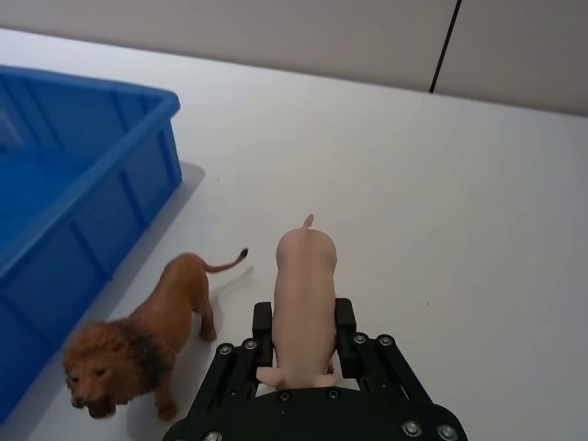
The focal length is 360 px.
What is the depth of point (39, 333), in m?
0.179
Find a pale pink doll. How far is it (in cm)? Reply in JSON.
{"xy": [305, 289], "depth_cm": 15.8}
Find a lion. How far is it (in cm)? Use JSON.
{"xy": [138, 341], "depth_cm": 13.8}
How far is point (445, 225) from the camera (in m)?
0.272
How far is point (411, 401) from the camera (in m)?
0.111
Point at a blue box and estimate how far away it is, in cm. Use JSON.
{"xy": [92, 211], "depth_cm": 19.8}
